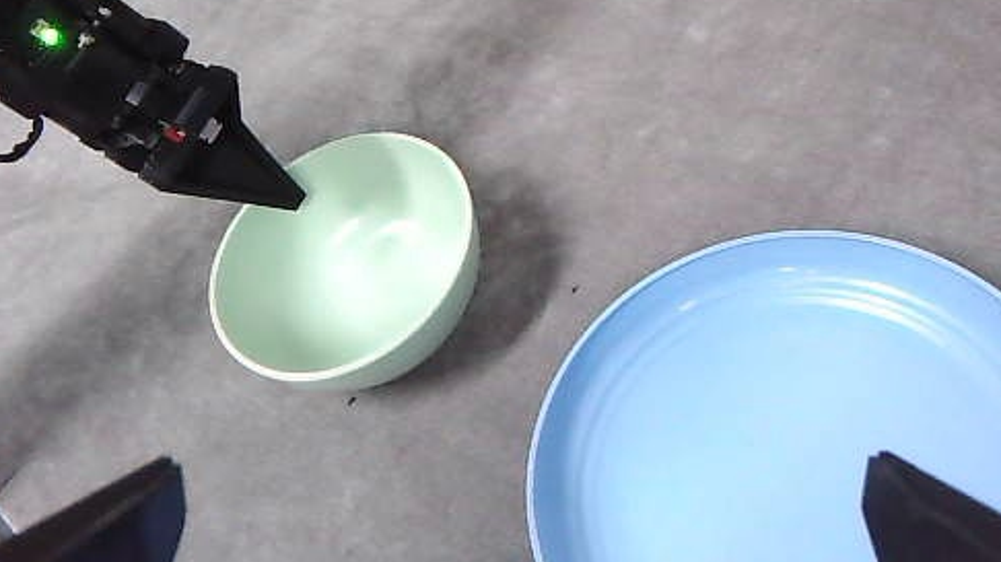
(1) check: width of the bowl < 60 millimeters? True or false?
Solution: False
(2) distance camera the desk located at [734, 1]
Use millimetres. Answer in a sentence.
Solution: The desk has a depth from the camera of 515 millimeters.
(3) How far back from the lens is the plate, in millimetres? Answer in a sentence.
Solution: The estimated depth of the plate from the camera is 347 millimeters.
